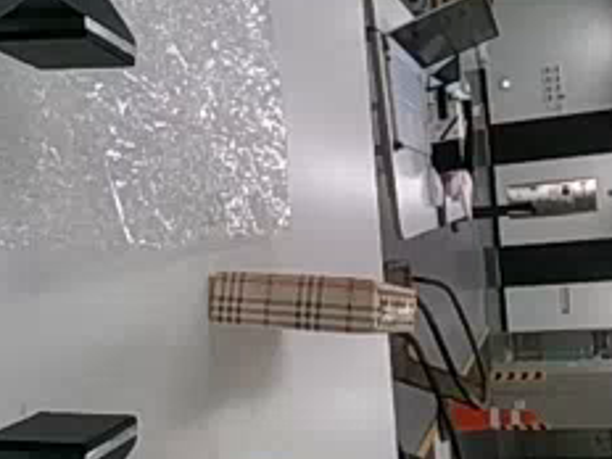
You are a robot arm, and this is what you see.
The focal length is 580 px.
[request] Please give distance of the point at column 381, row 96 from the wrap near column 156, row 93. Give it in meters.
[reply] Straight line: 0.993 m.
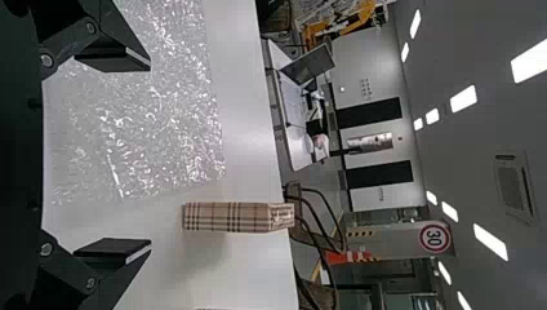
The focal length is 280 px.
[request] Please give distance of the plaid box near column 235, row 217 from the point at column 457, row 127. Give it in meters.
[reply] Straight line: 6.058 m.
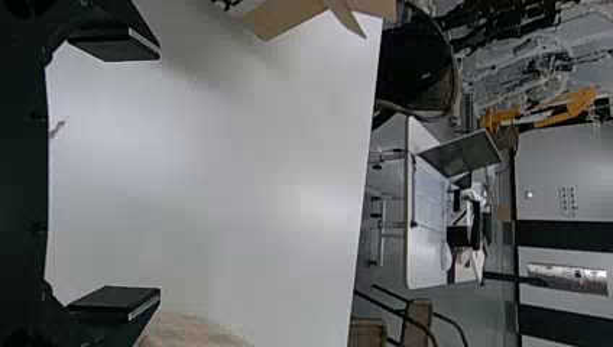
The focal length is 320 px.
[request] Please give distance of the open laptop near column 463, row 155 from the point at column 88, row 64. Give it in meters.
[reply] Straight line: 1.163 m.
